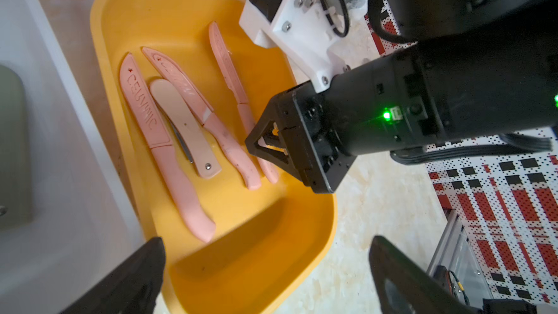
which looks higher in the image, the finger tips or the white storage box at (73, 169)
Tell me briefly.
In the image, the white storage box at (73, 169) appears higher than the finger tips.
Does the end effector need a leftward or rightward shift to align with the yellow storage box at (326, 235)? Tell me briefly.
The answer is right.
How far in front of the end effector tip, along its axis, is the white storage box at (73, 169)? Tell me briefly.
Roughly 0.061 meters ahead of the tips.
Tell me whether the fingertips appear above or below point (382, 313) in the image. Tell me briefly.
In the image, the fingertips are above point (382, 313).
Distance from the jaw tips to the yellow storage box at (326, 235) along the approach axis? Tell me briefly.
The yellow storage box at (326, 235) is 0.070 meters ahead.
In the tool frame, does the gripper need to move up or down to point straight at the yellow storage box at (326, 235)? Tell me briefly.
Go down.
